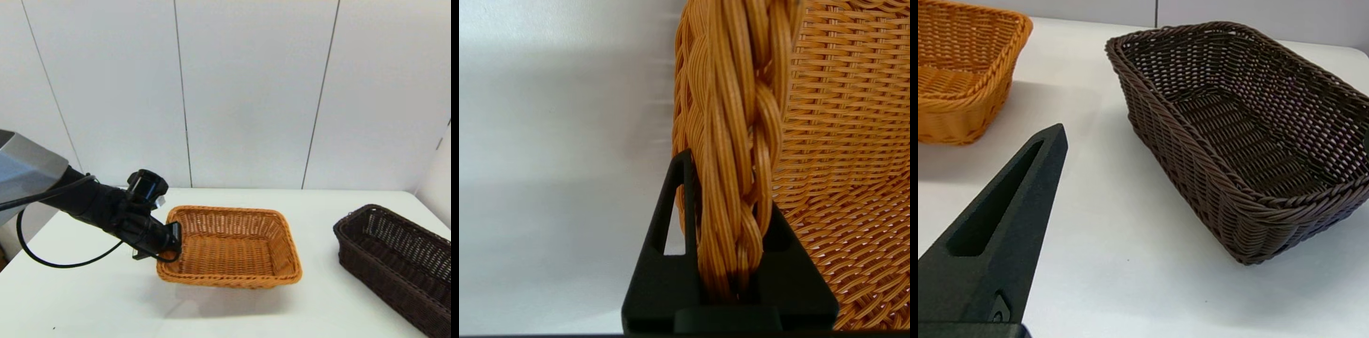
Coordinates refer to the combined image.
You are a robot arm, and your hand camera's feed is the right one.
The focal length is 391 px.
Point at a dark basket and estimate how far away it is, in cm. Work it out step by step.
Pixel: (1251, 130)
Edges: (1168, 177), (1310, 62)
Span in pixels = √((1310 − 1168)² + (177 − 62)²) = 183 px
Actual span ≈ 19.4 cm
Distance from the camera = focal length × actual span / span in pixels = 391 × 19.4 / 183 = 41.5 cm
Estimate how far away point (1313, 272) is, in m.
0.320
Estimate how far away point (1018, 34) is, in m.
0.434
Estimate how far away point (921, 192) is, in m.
0.363
